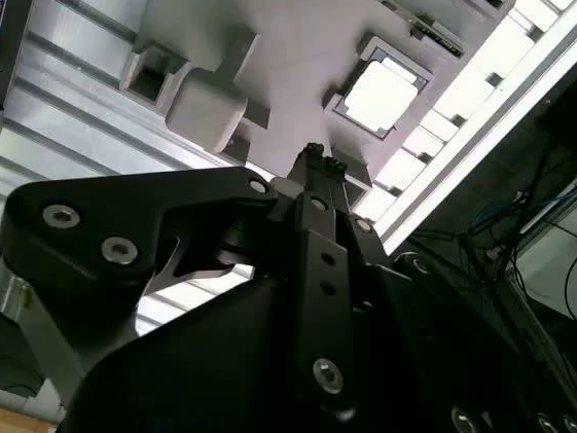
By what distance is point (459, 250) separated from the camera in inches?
54.43

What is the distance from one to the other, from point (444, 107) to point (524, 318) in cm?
97.9

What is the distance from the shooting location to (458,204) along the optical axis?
1.38m

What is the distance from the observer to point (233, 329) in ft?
0.24

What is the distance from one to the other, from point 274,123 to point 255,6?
8.7 centimetres

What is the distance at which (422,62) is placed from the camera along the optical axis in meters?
0.30

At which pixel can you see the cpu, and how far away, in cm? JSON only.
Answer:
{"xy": [383, 95], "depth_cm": 29.7}

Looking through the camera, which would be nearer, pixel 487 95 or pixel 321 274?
pixel 321 274

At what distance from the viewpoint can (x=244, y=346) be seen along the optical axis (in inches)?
2.76

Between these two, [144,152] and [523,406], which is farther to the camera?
[144,152]

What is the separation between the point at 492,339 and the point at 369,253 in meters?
0.04

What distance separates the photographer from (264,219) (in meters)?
0.11

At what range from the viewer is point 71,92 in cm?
31.9

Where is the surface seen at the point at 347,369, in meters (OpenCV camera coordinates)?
(0.010, 0.025, 0.067)

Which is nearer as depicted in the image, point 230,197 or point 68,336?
point 68,336

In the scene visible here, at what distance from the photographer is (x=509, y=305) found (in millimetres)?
1083

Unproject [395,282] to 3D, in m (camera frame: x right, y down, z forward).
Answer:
(0.025, 0.016, 0.097)

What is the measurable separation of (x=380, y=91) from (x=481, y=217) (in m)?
1.23
